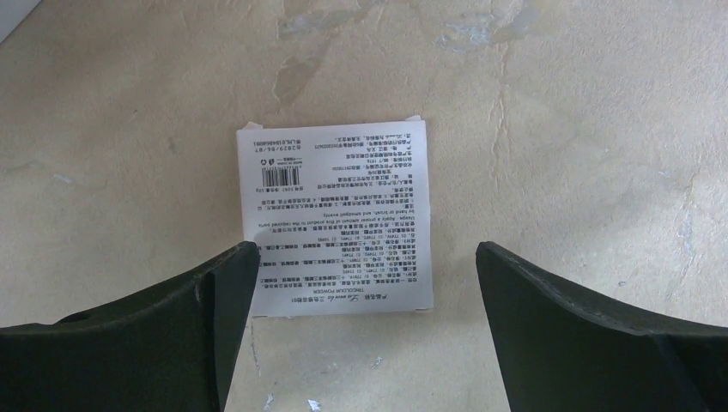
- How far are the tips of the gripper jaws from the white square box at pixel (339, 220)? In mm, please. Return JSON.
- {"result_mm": 25}
